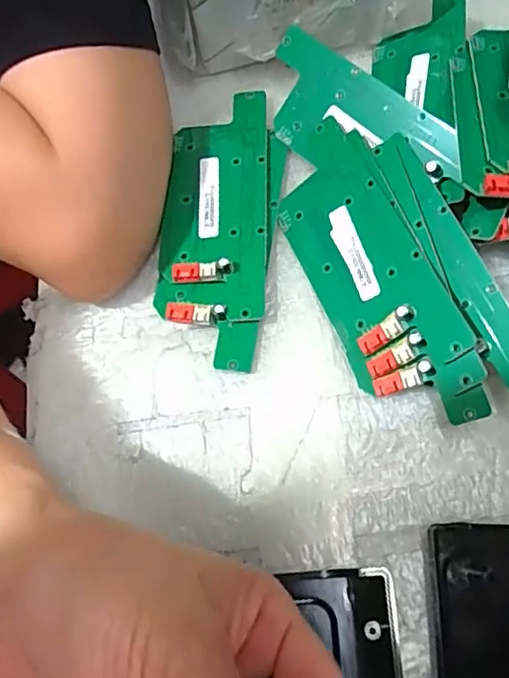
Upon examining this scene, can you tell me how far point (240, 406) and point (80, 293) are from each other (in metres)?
0.094

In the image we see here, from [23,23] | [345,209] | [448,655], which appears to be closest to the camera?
[448,655]

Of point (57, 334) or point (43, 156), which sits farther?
point (57, 334)

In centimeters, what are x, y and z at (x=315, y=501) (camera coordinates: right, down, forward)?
(2.7, 7.0, 26.2)

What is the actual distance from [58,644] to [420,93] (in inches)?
11.51

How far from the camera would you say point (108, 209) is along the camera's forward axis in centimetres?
27.8

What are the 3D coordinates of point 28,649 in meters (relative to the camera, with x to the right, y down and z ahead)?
(-0.061, 0.084, 0.173)

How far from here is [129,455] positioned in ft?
0.909

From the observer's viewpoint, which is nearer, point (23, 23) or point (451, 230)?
point (451, 230)

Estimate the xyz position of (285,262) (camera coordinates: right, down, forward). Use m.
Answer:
(0.016, -0.040, 0.299)

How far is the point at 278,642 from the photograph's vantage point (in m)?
0.186

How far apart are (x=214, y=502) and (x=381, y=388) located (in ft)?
0.295

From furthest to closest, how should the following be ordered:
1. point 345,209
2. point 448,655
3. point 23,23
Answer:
point 23,23 → point 345,209 → point 448,655

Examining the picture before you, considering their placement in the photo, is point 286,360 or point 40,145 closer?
point 40,145

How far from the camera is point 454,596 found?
0.245m

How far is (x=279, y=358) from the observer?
284 millimetres

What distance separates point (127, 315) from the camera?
0.975ft

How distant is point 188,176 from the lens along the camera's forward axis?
31.4cm

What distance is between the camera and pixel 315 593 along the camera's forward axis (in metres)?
0.250

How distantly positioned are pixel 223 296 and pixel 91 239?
0.067m

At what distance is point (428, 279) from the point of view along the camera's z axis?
0.256 m

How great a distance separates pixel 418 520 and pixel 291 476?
0.190 ft
